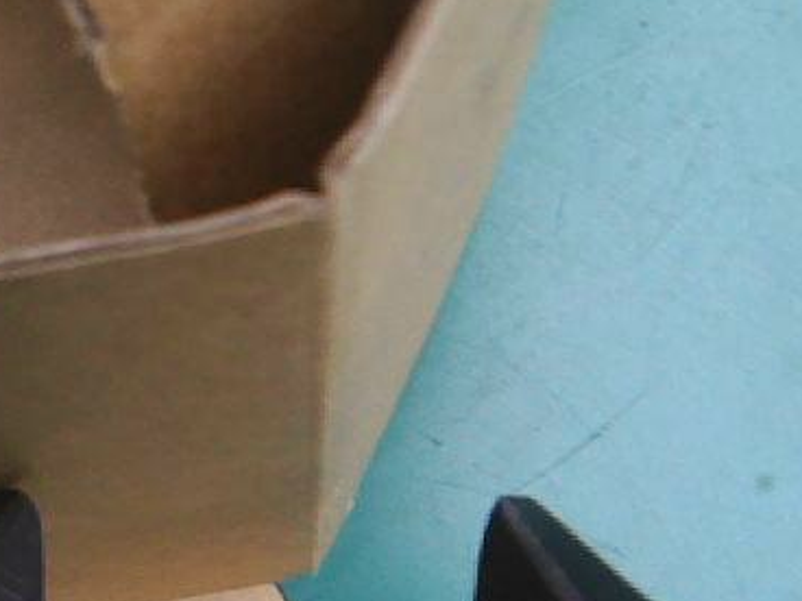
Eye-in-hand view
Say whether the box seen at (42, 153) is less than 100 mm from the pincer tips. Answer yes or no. No
